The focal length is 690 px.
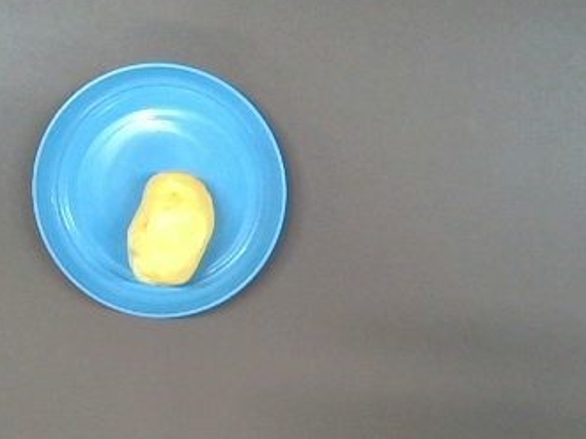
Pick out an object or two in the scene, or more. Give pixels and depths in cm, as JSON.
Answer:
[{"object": "plate", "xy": [77, 153], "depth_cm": 52.8}, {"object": "potato", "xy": [172, 227], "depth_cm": 50.4}]

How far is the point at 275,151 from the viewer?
1.749 ft

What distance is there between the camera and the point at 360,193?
0.561 metres

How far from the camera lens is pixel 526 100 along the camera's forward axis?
564mm

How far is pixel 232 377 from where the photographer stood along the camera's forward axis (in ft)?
1.865

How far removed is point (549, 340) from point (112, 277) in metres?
0.365

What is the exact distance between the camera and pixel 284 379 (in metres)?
0.572

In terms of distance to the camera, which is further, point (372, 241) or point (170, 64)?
point (372, 241)

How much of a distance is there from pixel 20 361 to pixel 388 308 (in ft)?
1.024

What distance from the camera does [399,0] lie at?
1.798 ft

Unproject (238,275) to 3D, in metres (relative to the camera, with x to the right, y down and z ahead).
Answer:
(-0.044, 0.045, 0.542)

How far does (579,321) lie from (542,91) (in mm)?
191

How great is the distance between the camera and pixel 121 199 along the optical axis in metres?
0.539

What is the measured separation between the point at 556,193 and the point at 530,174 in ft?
0.089

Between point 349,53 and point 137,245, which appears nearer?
point 137,245

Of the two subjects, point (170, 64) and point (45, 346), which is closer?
point (170, 64)

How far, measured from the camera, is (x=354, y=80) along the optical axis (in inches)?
21.72

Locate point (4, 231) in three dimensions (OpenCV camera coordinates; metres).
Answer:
(-0.237, 0.009, 0.541)
